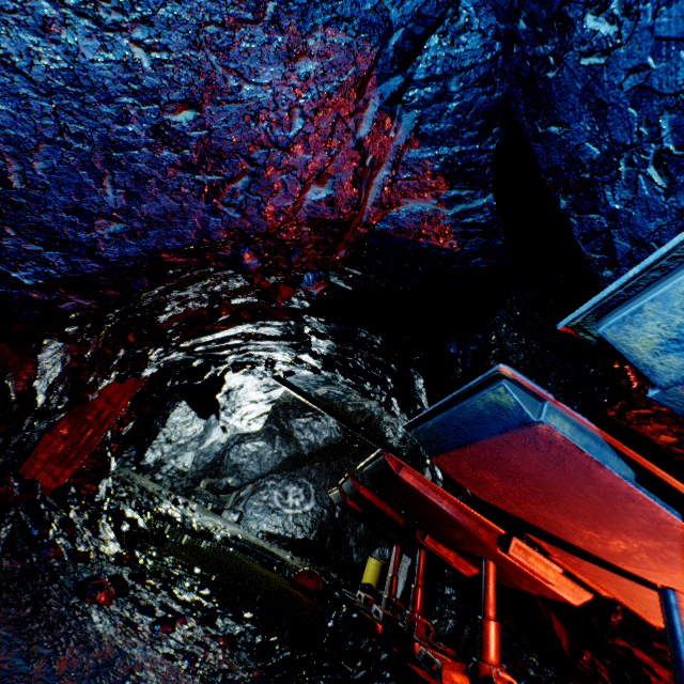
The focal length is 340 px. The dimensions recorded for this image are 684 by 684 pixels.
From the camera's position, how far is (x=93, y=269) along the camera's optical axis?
6.39 feet

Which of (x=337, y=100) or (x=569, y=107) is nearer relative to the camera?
(x=569, y=107)

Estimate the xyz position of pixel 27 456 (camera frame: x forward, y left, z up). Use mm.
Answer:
(4051, 3728, -1361)

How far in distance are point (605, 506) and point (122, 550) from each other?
5448 millimetres

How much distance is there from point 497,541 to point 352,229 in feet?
14.3

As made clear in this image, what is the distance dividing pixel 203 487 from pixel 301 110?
53.7ft

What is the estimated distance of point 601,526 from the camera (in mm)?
2549

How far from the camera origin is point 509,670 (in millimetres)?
6523

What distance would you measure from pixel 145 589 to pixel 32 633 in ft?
5.92

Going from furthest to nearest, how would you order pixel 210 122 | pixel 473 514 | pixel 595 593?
pixel 595 593 > pixel 473 514 > pixel 210 122

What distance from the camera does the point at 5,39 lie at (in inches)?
51.1

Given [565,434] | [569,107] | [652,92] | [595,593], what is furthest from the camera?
[595,593]

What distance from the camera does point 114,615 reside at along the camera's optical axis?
2.57 m

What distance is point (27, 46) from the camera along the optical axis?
1328mm

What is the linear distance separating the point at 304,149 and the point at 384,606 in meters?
10.1

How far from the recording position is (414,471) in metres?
4.64

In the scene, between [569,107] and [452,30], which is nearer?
[569,107]

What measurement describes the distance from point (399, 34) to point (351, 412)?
15.3 meters

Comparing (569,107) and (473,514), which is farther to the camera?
(473,514)

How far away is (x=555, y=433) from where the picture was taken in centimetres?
213

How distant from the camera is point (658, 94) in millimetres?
1047

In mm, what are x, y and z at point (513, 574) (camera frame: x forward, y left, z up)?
(4785, -2400, -3252)

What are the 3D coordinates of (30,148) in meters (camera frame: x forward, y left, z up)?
(1.54, 1.40, 0.87)
